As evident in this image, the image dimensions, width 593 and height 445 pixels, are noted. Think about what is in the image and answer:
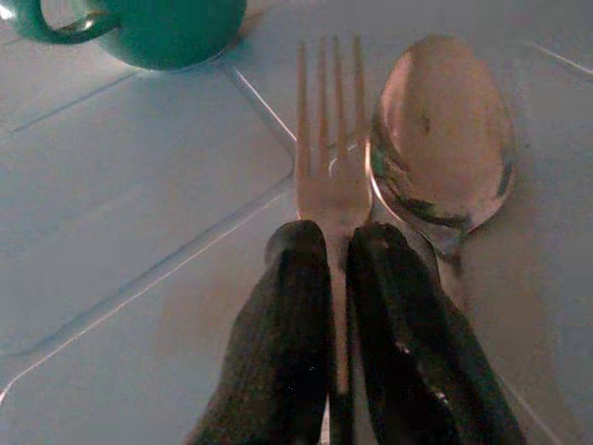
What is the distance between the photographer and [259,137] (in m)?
0.140

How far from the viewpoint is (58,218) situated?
5.13 inches

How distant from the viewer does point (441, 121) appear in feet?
0.349

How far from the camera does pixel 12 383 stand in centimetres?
10.0

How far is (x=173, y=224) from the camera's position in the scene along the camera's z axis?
124 millimetres

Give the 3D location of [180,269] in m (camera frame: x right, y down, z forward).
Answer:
(-0.036, 0.016, 0.115)

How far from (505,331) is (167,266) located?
98mm

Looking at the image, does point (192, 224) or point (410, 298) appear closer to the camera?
point (410, 298)

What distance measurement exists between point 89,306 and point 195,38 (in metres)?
0.111

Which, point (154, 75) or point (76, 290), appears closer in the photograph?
point (76, 290)

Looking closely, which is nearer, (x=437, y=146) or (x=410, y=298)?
(x=410, y=298)

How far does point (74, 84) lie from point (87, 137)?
0.038 metres

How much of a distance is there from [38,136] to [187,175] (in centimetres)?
7.4

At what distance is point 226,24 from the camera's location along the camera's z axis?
0.155 m

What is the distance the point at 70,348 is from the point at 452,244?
0.114 metres

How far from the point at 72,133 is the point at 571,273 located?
18.6cm

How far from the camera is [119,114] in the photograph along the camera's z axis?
15.9cm

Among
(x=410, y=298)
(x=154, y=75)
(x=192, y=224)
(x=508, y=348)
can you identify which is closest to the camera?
(x=410, y=298)

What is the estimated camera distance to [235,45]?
0.175 meters

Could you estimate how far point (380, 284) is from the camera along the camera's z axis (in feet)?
0.230

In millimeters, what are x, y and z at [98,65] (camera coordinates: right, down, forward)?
(-96, -74, 179)

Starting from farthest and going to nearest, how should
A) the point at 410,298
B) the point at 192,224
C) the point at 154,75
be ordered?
the point at 154,75 > the point at 192,224 > the point at 410,298

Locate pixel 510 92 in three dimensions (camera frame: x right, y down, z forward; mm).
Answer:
(84, -49, 144)
